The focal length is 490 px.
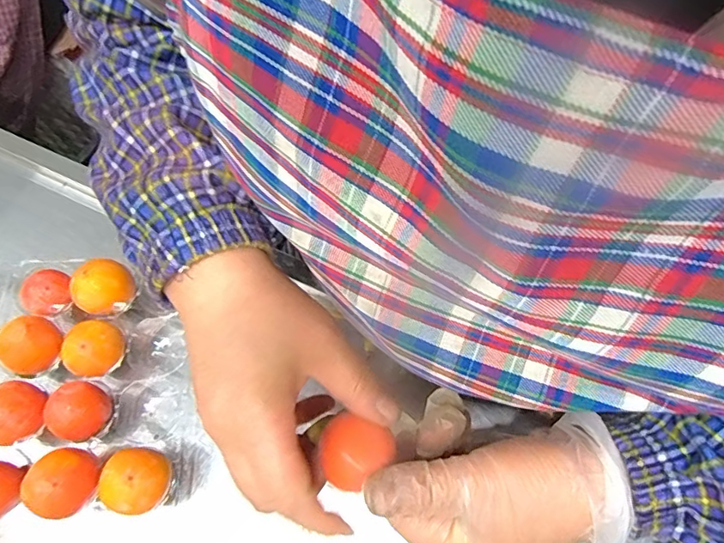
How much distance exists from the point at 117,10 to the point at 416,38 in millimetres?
227

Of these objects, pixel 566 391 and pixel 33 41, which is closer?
pixel 566 391

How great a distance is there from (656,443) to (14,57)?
0.943 metres

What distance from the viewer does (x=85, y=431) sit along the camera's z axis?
347 mm

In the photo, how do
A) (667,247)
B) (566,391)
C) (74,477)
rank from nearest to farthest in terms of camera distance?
(667,247)
(566,391)
(74,477)

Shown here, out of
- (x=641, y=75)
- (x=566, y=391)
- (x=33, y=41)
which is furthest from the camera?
(x=33, y=41)

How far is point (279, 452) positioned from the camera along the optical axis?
21.4 centimetres

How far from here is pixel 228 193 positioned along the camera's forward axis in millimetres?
240

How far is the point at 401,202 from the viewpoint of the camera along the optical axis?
157 mm

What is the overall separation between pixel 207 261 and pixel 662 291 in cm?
18.4

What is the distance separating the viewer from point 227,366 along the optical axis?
22.2 cm

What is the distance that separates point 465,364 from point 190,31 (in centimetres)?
17.4

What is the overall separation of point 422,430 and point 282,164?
161 mm

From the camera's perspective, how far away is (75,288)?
36.3 centimetres

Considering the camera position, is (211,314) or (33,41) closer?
(211,314)

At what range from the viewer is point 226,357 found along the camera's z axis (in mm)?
223

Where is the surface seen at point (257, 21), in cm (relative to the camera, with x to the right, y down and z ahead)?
(-3.1, -7.5, 14.8)

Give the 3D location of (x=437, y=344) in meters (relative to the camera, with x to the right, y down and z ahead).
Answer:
(0.035, 0.034, 0.228)

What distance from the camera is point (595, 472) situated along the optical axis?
0.218m

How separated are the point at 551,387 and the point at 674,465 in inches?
2.50

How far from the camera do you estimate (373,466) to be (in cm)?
23.3

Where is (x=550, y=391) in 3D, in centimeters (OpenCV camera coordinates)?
(8.4, 5.4, 21.8)
